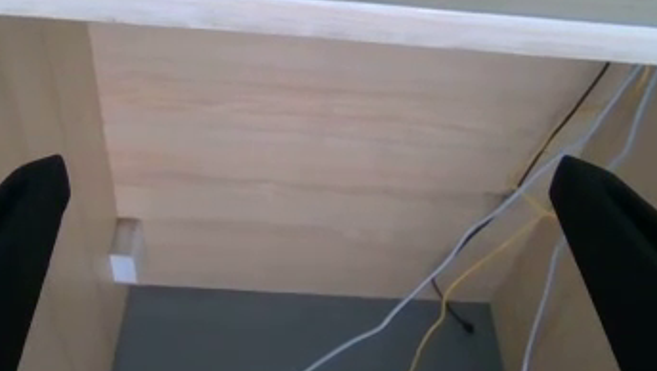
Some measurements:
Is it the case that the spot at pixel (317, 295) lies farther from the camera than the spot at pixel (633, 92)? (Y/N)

Y

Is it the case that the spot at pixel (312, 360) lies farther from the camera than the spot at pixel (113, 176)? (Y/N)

Y

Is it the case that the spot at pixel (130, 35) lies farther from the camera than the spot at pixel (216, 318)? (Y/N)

N

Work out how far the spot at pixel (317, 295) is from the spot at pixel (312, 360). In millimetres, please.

The distance separating the spot at pixel (317, 295) and the spot at pixel (312, 360) is roughly 137mm.

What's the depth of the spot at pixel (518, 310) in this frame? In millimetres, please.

The spot at pixel (518, 310) appears at a camera distance of 1194mm.

